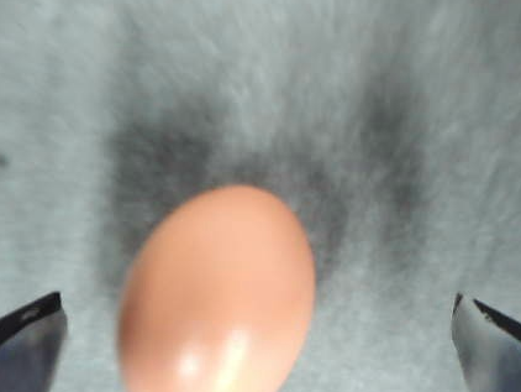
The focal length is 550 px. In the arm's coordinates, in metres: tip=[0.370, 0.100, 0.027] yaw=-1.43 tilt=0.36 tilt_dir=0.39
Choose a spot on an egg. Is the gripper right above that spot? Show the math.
Egg: pixel (217, 308)
Where the gripper would land: (261, 307)
Gap right in the image ≈ -0.008 m
Gap up in the image ≈ 0.003 m
Image right, in the arm's axes = (cos(yaw), sin(yaw)) = (cos(-1.43), sin(-1.43)) = (0.140, -0.990)
Image up, in the arm's axes = (-sin(yaw), cos(yaw)) = (0.990, 0.140)
Move = gap right × image right + gap up × image up = -0.008 × (0.140, -0.990) + 0.003 × (0.990, 0.140) = (0.002, 0.008) m
Goal = tip + move = (0.370, 0.100) + (0.002, 0.008) = (0.372, 0.108) m
Distance to move = √(0.002² + 0.008²) = 0.008 m
Lined up (within 0.02 m)? 0.008 < 0.02, so yes
